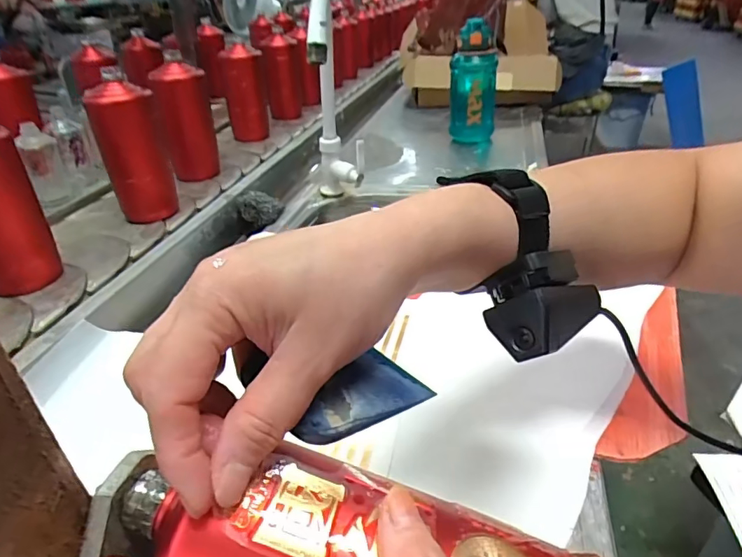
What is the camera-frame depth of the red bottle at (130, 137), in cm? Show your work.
Edges: (108, 69), (154, 222)
Actual span parallel to the image plane ≈ 21.7 cm
Apparent span = √((154 − 108)² + (222 − 69)²) = 160 px
Focal length ≈ 490 px
Distance = focal length × actual span ÷ apparent span = 490 × 21.7 ÷ 160 = 66.5 cm
